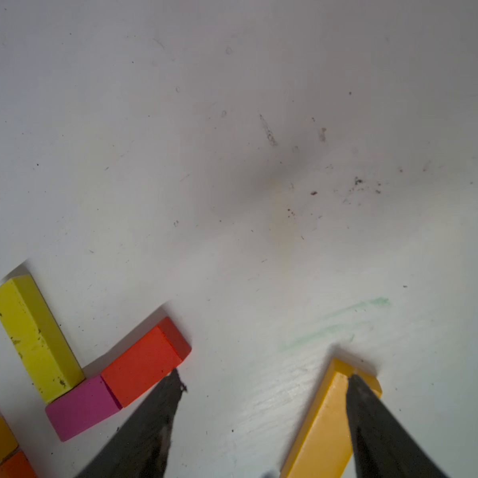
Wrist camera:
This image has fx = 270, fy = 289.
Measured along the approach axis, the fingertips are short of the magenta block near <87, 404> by 0.06 meters.
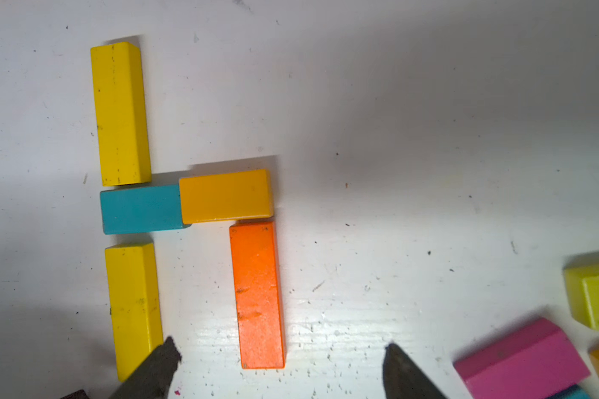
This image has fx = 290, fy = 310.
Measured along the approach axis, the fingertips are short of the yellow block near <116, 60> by 0.15 meters.
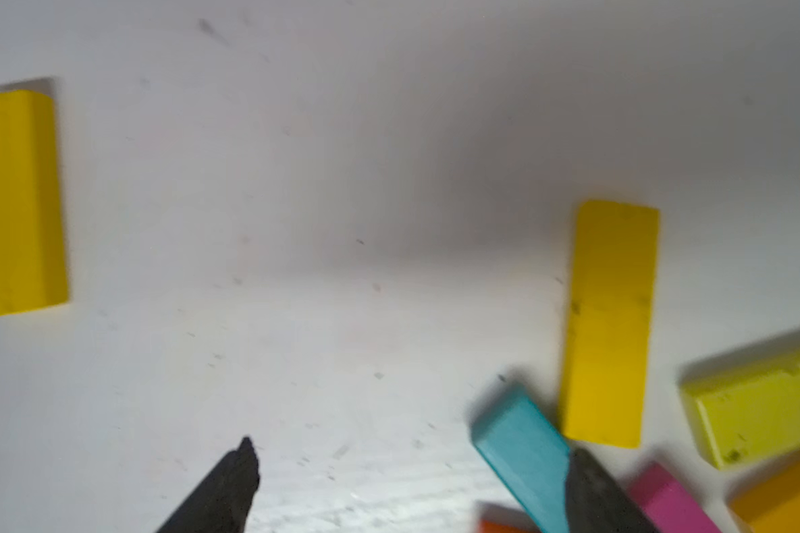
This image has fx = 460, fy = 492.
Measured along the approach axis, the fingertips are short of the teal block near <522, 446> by 0.06 meters.
